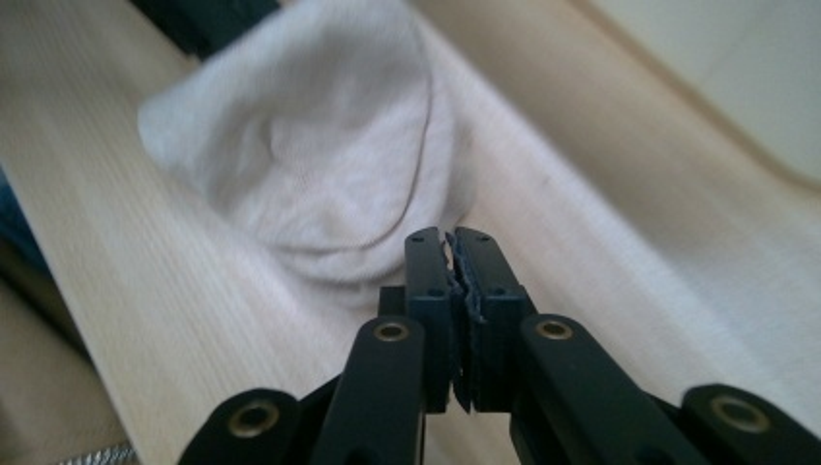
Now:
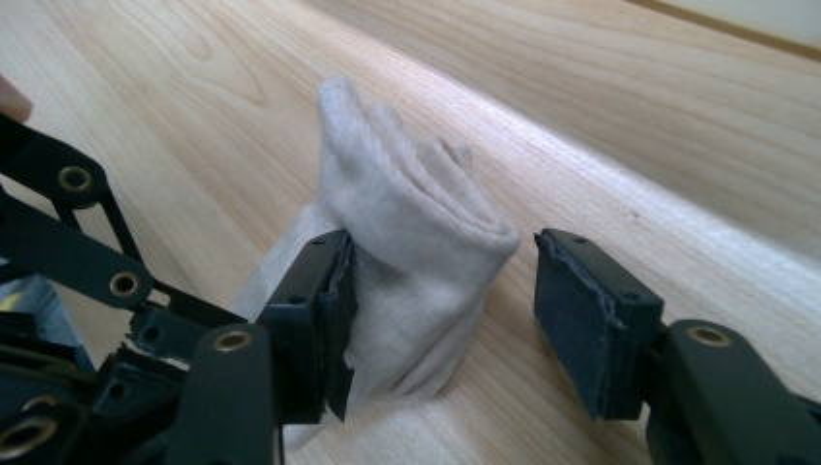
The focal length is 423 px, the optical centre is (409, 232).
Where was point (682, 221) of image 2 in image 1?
[576, 193]
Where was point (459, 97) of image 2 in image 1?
[437, 49]
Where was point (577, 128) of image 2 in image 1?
[523, 103]
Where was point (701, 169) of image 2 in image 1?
[600, 159]
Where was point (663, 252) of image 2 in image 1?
[556, 212]
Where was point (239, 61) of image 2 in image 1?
out of view
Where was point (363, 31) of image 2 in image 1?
out of view
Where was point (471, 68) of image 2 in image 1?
[453, 28]
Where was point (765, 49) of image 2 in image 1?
[666, 85]
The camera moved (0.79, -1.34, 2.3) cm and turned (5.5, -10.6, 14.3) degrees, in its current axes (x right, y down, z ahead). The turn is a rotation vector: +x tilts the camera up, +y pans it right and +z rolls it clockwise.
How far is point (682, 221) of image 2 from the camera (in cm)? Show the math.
Same point in image 1: (576, 193)
Lens distortion: small
With the camera's turn undone = (576, 193) rotated by (-5.5, 10.6, -14.3) degrees = (660, 178)
Shift in y = 178 - 221 = -43 px
Pixels from centre = 178 - 232 = -54 px
Depth = (focal length * move down - pixels from centre * move ahead) / shift = (423 * (-1.34) - (-54) * 2.3) / (-43) = (-566.82 - (-124.2)) / (-43) = -442.62 / (-43) = 10.3 cm
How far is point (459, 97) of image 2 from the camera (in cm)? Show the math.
Same point in image 1: (437, 49)
Lens distortion: small
With the camera's turn undone = (437, 49) rotated by (-5.5, 10.6, -14.3) degrees = (473, 81)
Shift in y = 81 - 97 = -16 px
Pixels from centre = 81 - 232 = -151 px
Depth = (focal length * move down - pixels from centre * move ahead) / shift = (423 * (-1.34) - (-151) * 2.3) / (-16) = (-566.82 - (-347.3)) / (-16) = -219.52 / (-16) = 13.7 cm
